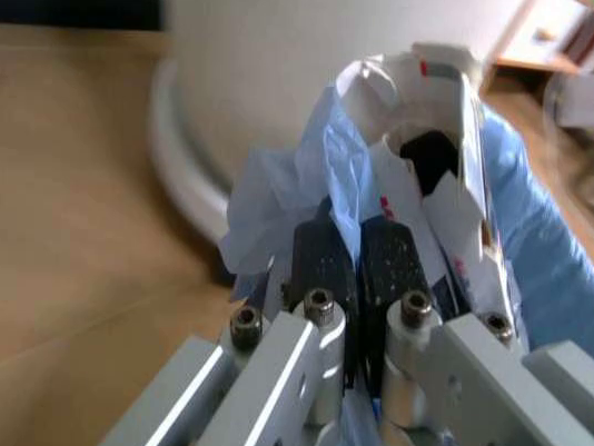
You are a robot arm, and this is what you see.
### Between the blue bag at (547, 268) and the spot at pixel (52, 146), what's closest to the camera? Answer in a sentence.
Comparing how far the blue bag at (547, 268) and the spot at pixel (52, 146) are from the camera, the nearer is the blue bag at (547, 268).

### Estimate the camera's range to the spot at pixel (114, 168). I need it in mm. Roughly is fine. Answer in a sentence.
From the look of it, the spot at pixel (114, 168) is 544 millimeters from the camera.

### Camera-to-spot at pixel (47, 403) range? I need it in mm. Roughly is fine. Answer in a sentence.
The depth at the spot at pixel (47, 403) is 374 millimeters.

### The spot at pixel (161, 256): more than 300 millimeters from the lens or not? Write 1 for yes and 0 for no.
1

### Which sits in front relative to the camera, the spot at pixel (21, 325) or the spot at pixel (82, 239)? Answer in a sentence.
Measured from the camera, the closer of the spot at pixel (21, 325) and the spot at pixel (82, 239) is the spot at pixel (21, 325).

